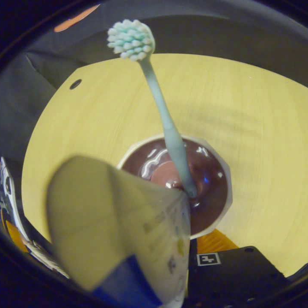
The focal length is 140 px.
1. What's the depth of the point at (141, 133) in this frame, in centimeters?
About 25.0 cm from the camera.
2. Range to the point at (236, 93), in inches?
9.3 in, roughly.
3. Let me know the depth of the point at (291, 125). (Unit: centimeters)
18.3 cm or so.
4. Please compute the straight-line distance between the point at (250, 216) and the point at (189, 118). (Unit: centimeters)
22.0 cm
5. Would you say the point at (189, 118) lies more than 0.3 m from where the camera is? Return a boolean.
False
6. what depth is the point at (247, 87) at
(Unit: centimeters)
Looks like 23.4 cm.
